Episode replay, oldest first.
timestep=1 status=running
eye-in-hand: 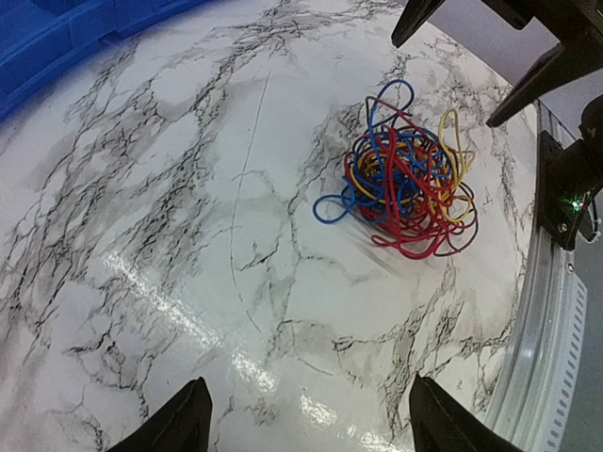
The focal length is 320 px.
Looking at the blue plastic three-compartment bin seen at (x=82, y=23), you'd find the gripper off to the right in this shot.
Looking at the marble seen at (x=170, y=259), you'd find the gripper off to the right in this shot.
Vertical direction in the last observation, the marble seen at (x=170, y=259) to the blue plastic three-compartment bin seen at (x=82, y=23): up.
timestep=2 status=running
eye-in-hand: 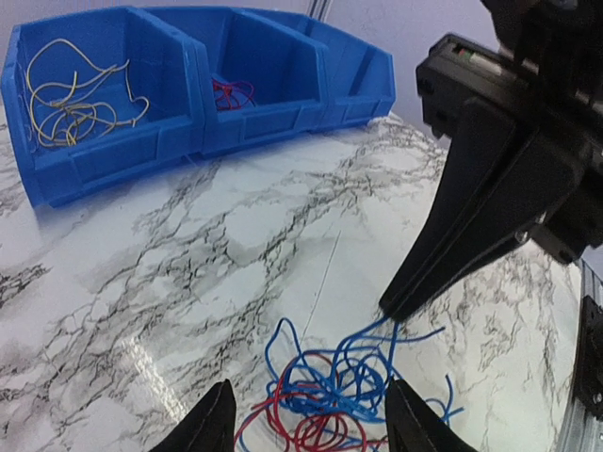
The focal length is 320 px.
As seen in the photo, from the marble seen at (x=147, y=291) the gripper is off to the right.
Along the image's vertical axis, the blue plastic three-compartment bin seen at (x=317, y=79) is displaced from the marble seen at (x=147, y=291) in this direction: up.
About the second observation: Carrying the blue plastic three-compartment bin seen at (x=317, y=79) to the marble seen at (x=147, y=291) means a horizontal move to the left in the frame.
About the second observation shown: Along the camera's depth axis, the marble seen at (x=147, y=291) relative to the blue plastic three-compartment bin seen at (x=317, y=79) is closer.
